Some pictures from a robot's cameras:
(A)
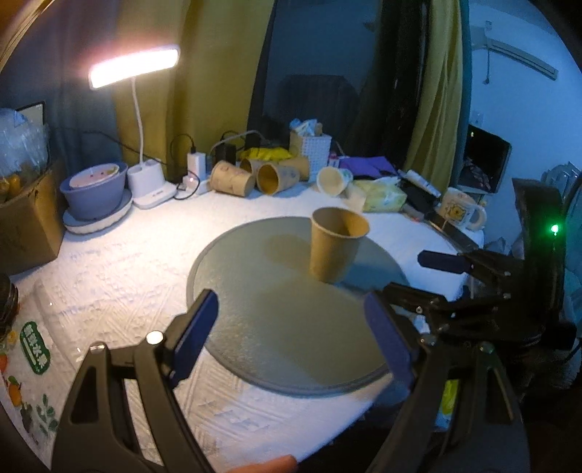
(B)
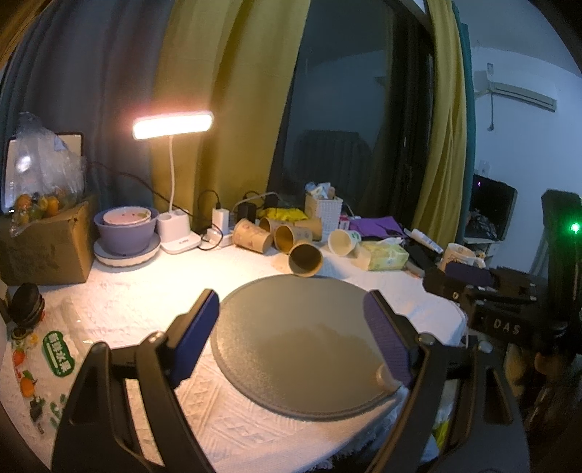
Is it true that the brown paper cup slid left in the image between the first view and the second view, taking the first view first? Yes.
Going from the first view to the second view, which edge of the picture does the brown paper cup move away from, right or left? Right.
